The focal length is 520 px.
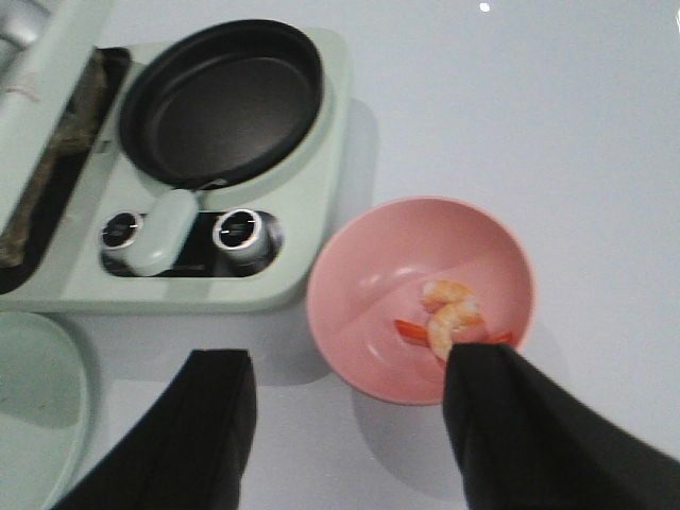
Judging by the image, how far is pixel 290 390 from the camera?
0.355 meters

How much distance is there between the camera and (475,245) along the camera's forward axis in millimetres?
337

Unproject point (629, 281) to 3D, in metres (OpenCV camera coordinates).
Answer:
(0.190, 0.025, 0.343)

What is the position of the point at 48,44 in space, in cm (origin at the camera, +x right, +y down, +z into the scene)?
(-20.6, -14.1, 37.6)

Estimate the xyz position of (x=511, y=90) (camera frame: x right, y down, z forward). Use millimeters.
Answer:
(146, -128, 442)

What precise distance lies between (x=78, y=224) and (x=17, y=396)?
0.135 meters

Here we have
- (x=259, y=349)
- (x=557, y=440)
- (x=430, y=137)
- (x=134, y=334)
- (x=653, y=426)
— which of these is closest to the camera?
(x=557, y=440)

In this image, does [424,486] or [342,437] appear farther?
[342,437]

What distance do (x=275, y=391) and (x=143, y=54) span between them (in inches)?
12.77

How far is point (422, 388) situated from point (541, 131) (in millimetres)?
230

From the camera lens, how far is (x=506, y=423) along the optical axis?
0.279ft

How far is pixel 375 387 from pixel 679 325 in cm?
19.2

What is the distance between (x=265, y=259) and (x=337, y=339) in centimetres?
7.0

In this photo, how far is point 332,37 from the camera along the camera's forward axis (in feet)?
1.425

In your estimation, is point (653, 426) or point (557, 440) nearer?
point (557, 440)

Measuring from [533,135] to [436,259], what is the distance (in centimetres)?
14.3

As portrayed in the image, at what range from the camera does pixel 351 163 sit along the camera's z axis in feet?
1.438

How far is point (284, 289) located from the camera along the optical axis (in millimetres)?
329

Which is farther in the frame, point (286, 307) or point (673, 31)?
point (673, 31)

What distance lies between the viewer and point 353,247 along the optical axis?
1.119 ft

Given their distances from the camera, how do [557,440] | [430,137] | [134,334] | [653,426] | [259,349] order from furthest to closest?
[430,137] → [134,334] → [259,349] → [653,426] → [557,440]

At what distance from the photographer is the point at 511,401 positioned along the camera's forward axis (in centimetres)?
9.0

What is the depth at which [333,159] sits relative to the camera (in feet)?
1.229
